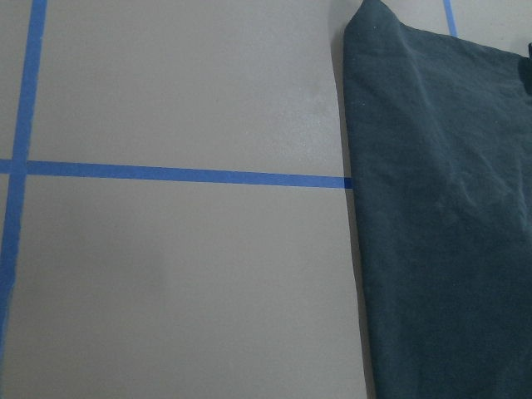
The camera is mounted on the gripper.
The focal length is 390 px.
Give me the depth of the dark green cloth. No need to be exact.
36 cm
